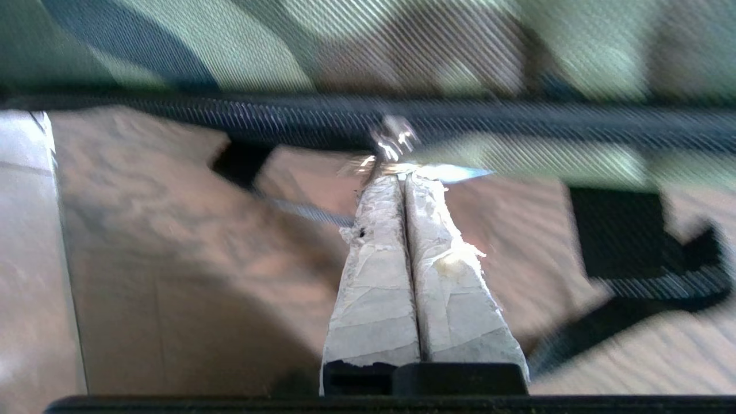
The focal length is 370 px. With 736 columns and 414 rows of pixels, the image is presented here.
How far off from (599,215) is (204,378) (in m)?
0.412

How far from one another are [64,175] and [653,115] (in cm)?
51.3

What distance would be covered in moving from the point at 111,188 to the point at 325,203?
0.248 meters

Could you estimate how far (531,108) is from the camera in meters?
0.088

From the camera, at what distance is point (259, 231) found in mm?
331

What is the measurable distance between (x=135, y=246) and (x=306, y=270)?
0.672 ft

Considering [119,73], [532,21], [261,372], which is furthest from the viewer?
[261,372]

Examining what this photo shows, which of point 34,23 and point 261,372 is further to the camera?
point 261,372

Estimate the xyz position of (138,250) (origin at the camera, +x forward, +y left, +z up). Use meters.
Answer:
(0.390, 0.242, -0.044)

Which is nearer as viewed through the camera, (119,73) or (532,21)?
(532,21)

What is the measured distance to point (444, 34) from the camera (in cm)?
8.6

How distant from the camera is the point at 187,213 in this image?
35.6cm

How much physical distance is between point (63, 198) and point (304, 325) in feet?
1.039

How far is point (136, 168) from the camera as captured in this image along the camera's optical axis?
0.369 metres

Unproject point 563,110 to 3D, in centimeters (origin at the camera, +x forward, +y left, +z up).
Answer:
(8.7, -4.6, 2.3)

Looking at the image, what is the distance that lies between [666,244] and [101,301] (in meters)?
0.517

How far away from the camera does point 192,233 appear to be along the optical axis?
35.9 cm

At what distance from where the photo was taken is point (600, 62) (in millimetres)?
80

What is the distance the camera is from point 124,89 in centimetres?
11.9

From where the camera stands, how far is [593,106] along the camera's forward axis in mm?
85

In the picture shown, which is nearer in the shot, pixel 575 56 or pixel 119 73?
pixel 575 56

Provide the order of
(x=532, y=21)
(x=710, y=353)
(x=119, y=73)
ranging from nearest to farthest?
(x=532, y=21)
(x=119, y=73)
(x=710, y=353)

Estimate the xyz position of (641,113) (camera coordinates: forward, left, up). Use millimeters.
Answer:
(82, -61, 21)
